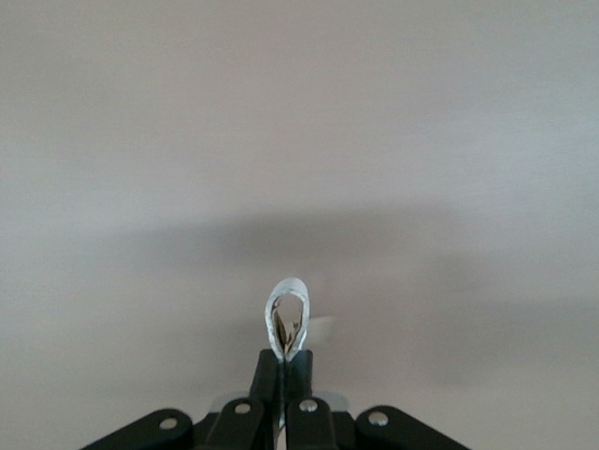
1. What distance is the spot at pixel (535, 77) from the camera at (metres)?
roughly 0.218 m
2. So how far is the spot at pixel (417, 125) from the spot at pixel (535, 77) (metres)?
roughly 0.065 m
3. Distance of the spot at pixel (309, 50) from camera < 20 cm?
no
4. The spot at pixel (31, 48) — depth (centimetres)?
roughly 29.2 cm
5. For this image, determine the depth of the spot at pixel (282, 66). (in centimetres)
roughly 25.1 cm
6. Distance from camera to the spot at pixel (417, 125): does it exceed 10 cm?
yes
